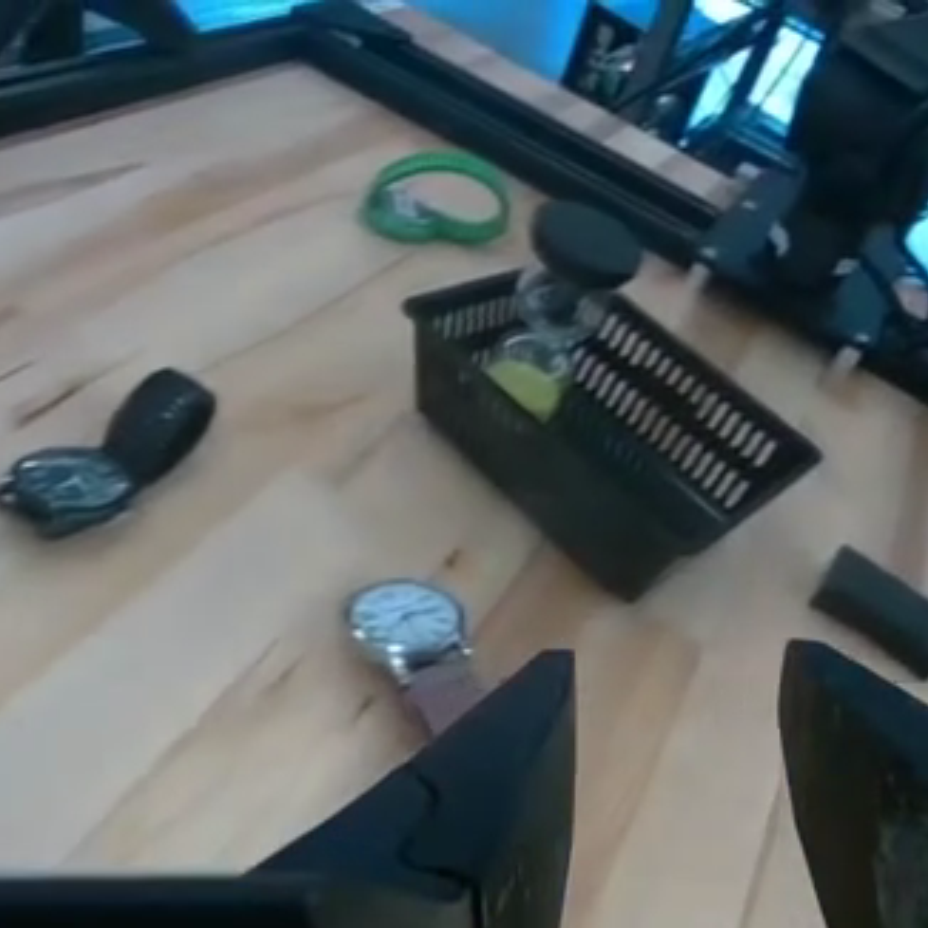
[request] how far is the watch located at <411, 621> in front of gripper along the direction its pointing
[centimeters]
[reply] 17.8cm
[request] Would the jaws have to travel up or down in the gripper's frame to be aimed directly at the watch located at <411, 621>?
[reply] down
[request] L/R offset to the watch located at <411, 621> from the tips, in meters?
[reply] left 0.074m
